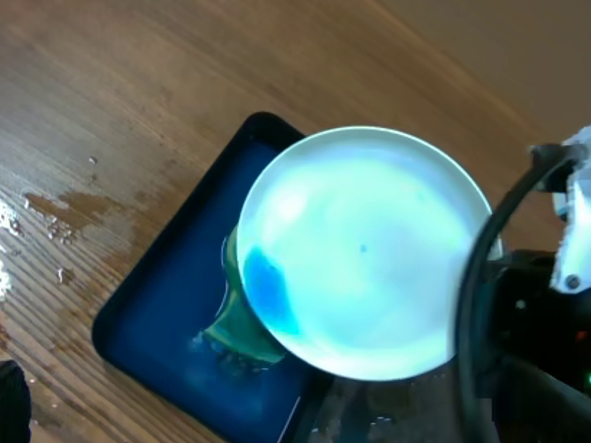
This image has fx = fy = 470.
I want to know how far the spot at pixel column 532, row 210 is from the camera. Approx. 24.2 in
Depth estimate for the spot at pixel column 309, row 368, please. Approx. 16.3 in
Nearer to camera: the spot at pixel column 220, row 338, or the spot at pixel column 144, row 42? The spot at pixel column 220, row 338
Estimate depth: the spot at pixel column 406, row 384. Approx. 17.7 in
